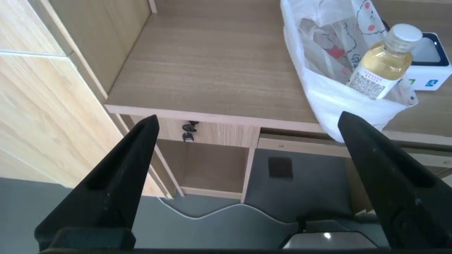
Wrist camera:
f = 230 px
the bottle seen at (385,63) how wide
Roughly is fine. Write numbers in words.
Answer:
Fifty-six millimetres
When you look at this picture and think about how far things are from the camera, which would you say is nearer, the bag seen at (335,28) or the bottle seen at (385,63)?
Answer:
The bottle
how far apart the bottle seen at (385,63) and the bag seen at (335,28)
Roughly is fine. Write numbers in words.
Answer:
Two hundred sixty-five millimetres
